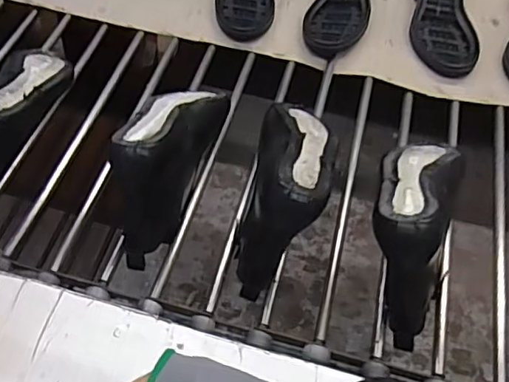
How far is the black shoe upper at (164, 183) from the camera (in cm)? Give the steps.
Edges: (203, 90), (127, 267)
Physical size ≈ 21.4 cm
Size in pixels = √((203 − 127)² + (267 − 90)²) = 193 px
Focal length ≈ 560 px
Depth = focal length × physical size / size in pixels = 560 × 21.4 / 193 = 62.1 cm
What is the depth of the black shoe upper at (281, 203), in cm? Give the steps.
Edges: (294, 106), (253, 302)
Physical size ≈ 21.4 cm
Size in pixels = √((294 − 253)² + (302 − 106)²) = 200 px
Depth = focal length × physical size / size in pixels = 560 × 21.4 / 200 = 59.9 cm
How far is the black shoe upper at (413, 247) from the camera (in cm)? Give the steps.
Edges: (447, 145), (396, 349)
Physical size ≈ 21.7 cm
Size in pixels = √((447 − 396)² + (349 − 145)²) = 210 px
Depth = focal length × physical size / size in pixels = 560 × 21.7 / 210 = 57.9 cm
